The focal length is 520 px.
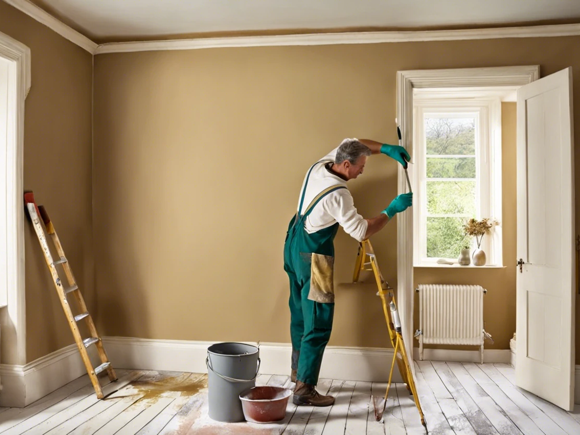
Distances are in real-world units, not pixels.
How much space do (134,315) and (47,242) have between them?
1.05 m

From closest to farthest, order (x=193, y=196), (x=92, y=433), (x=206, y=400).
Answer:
1. (x=92, y=433)
2. (x=206, y=400)
3. (x=193, y=196)

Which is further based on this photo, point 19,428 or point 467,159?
point 467,159

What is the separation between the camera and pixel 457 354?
4.92 m

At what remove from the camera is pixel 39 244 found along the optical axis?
3.79 m

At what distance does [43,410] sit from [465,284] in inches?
146

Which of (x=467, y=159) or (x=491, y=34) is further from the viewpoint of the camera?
(x=467, y=159)

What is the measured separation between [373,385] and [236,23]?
3049 mm

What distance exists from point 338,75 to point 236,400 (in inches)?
103

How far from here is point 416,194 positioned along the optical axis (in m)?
5.08

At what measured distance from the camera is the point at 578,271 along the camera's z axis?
3.95m

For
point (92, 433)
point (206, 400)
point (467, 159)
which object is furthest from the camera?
point (467, 159)

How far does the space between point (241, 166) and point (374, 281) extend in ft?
4.77

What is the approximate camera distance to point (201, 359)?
438 cm

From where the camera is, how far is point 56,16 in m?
3.90

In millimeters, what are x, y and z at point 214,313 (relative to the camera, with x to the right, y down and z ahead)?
(-645, 820, 4402)

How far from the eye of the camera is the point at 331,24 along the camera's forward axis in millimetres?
4097

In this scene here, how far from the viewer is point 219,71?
4.39m

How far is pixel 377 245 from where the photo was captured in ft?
13.8

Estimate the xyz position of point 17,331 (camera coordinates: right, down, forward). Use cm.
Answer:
(-187, 78, 353)

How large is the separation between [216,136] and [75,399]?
2.29 meters

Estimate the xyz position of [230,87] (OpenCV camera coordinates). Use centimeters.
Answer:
(-50, -110, 438)

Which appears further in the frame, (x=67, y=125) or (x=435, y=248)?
(x=435, y=248)
